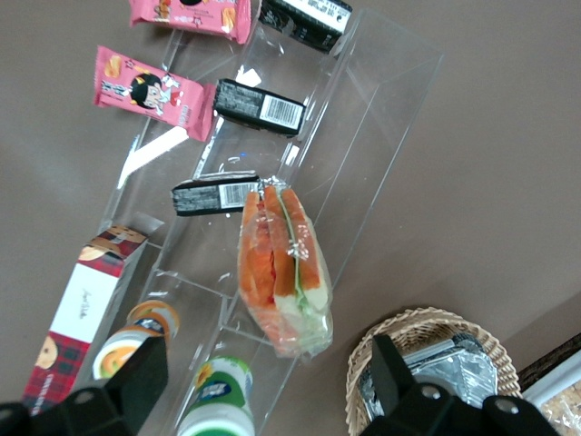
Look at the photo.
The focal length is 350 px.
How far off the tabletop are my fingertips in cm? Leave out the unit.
29.7
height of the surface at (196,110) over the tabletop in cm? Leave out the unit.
6.4
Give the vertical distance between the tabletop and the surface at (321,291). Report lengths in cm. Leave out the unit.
25.7
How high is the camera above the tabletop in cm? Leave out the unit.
44.0
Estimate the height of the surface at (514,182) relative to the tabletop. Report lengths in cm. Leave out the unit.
0.0
